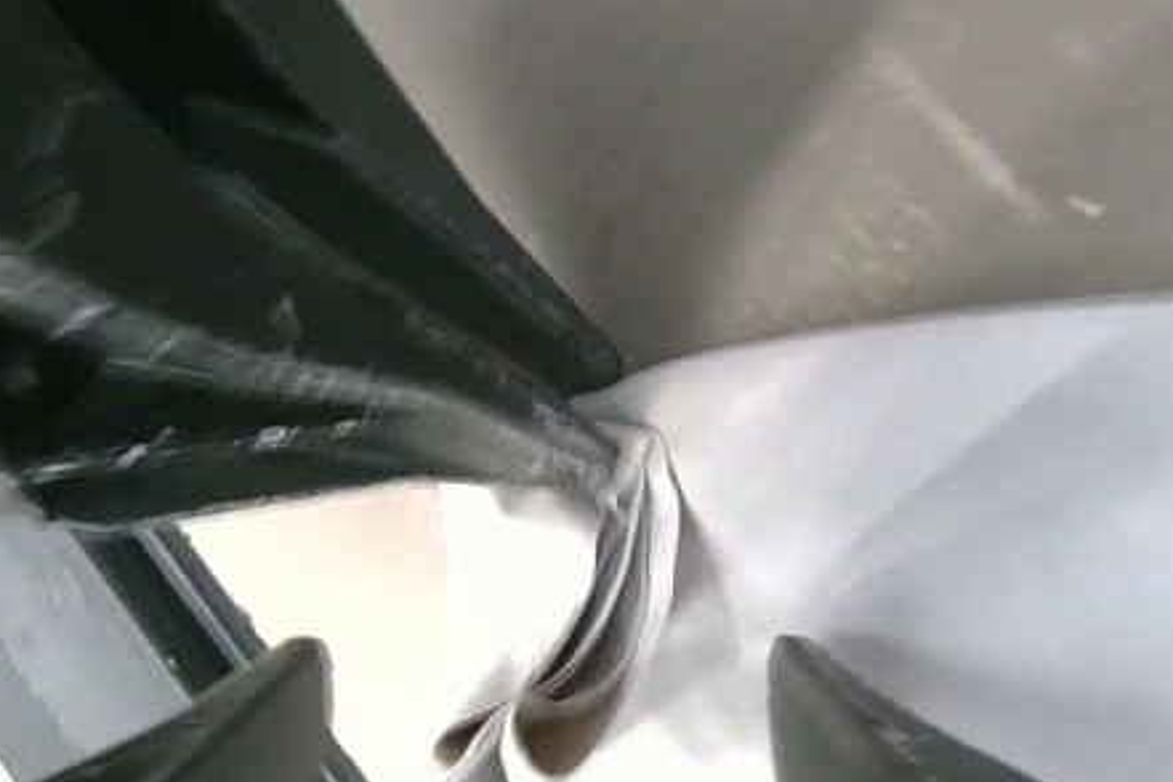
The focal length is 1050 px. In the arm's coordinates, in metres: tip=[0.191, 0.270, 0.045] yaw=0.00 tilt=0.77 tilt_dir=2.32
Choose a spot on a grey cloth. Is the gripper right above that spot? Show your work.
Grey cloth: at (1115, 535)
Spot straight below the gripper: (622, 610)
Gap right in the picture: about 0.066 m
Gap up in the picture: about 0.025 m
Picture right, in the arm's axes = (cos(yaw), sin(yaw)) = (cos(0.00), sin(0.00)) = (1.000, 0.000)
Picture up, in the arm's axes = (-sin(yaw), cos(yaw)) = (0.000, 1.000)
Move = gap right * picture right + gap up * picture up = 0.066 * (1.000, 0.000) + 0.025 * (0.000, 1.000) = (0.066, 0.025) m
New position = tip + move = (0.191, 0.270) + (0.066, 0.025) = (0.257, 0.295) m
Length of the move = sqrt(0.066^2 + 0.025^2) = 0.071 m
Lined up (within 0.02 m)? 0.071 >= 0.02, so no
